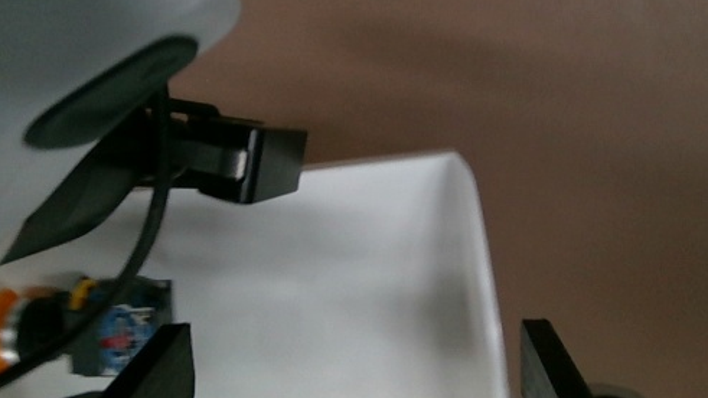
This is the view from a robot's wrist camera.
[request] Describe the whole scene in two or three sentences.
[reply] A white tray or bin with raised edges sits on a plain brown surface, with a few small items at its left side, including something orange and a dark item with blue and red printing. Black gripper parts and a dark cable cross the left of the view, and a pale rounded shape fills the upper left corner. Another black finger tip shows at the bottom right.
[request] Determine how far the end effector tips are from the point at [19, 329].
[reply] 176 mm
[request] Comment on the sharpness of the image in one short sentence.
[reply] The image is somewhat blurry and grainy, with soft edges on the objects.
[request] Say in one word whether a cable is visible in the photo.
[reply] Yes
